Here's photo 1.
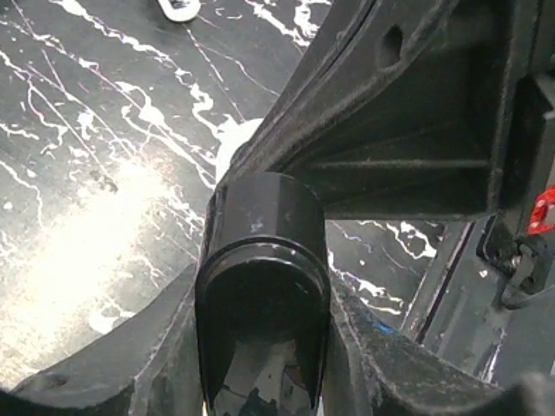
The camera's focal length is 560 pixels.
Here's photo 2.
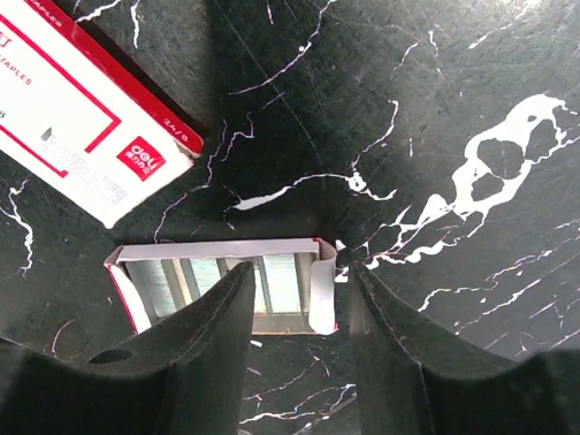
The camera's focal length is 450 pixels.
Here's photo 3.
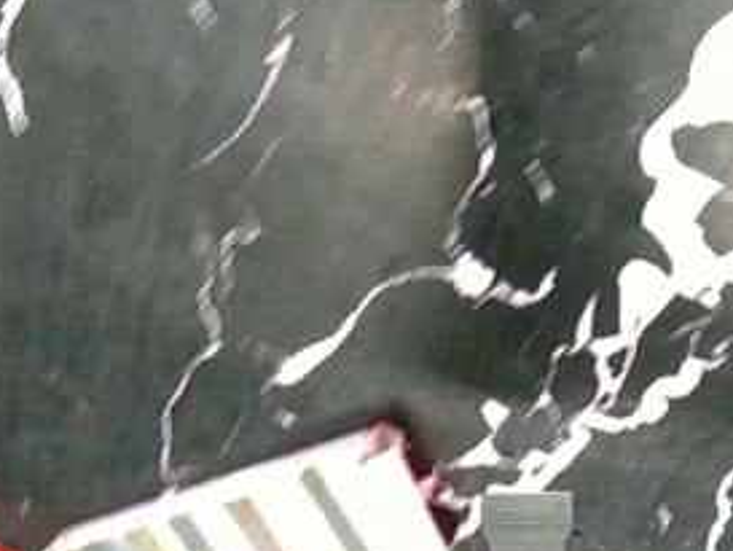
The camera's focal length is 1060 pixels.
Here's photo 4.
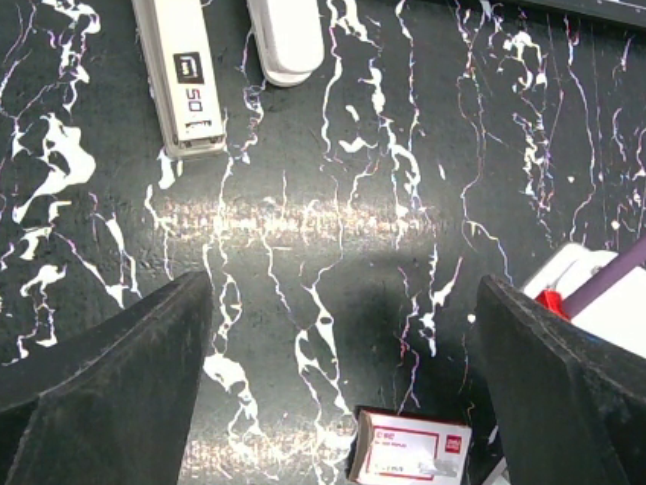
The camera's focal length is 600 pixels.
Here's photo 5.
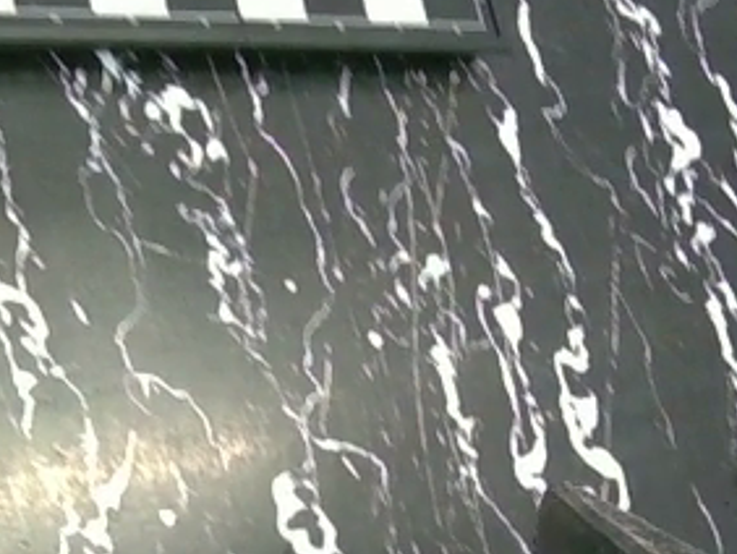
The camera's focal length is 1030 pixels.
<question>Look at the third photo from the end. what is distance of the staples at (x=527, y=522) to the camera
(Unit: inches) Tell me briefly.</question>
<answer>From the lens, the staples at (x=527, y=522) is about 5.6 inches away.</answer>
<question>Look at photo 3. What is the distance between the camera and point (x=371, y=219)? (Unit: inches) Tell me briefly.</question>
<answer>The distance from the camera to point (x=371, y=219) is 6.7 inches.</answer>
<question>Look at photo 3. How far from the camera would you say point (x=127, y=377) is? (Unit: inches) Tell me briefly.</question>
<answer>In camera coordinates, point (x=127, y=377) has a depth of 7.5 inches.</answer>
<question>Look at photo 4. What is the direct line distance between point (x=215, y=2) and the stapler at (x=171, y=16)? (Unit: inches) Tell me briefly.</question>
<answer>Between point (x=215, y=2) and the stapler at (x=171, y=16), the distance is 2.4 inches.</answer>
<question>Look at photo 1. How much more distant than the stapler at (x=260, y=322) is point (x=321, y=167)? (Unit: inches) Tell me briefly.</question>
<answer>The additional distance from the camera to point (x=321, y=167), beyond the stapler at (x=260, y=322), is 1.7 inches.</answer>
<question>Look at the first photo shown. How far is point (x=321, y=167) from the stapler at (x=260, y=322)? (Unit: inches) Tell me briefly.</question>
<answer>A straight line from point (x=321, y=167) to the stapler at (x=260, y=322) would be 2.3 inches long.</answer>
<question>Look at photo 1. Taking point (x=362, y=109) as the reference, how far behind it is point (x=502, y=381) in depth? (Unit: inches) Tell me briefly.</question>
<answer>The front-to-back separation from point (x=362, y=109) back to point (x=502, y=381) is 12.4 inches.</answer>
